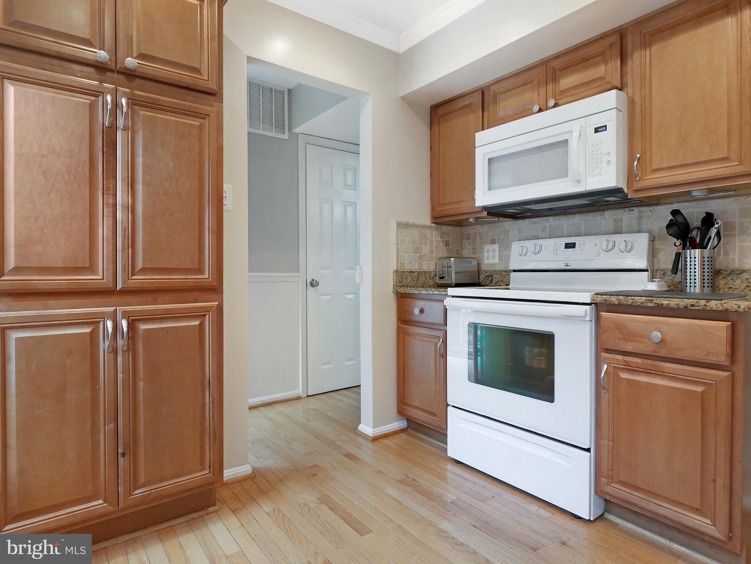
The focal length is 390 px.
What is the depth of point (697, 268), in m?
1.596
